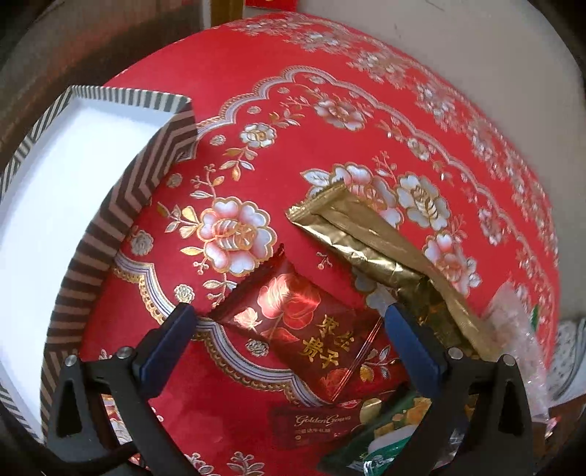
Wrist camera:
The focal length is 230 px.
Which of these is closer to the viewer: the striped box at pixel (120, 227) or pixel (239, 60)? Answer in a sentence.
Of the striped box at pixel (120, 227) and pixel (239, 60), the one in front from the camera's view is the striped box at pixel (120, 227).

I want to know how far the crumpled gold foil packet at pixel (373, 242) is from the camera. Measure in m. Answer in a sentence.
The crumpled gold foil packet at pixel (373, 242) has a depth from the camera of 0.110 m.

Where along the depth axis is pixel (282, 127), counting from the camera, in m? Answer in a sentence.
The distance between the camera and pixel (282, 127) comes out to 0.161 m.

More than 0.5 m between the camera and pixel (474, 173)?
No.

How far are the striped box at pixel (120, 227) and the crumpled gold foil packet at pixel (373, 242) from each other, in m? Answer in a sentence.
In the real scene, the striped box at pixel (120, 227) and the crumpled gold foil packet at pixel (373, 242) are separated by 0.144 m, point to point.

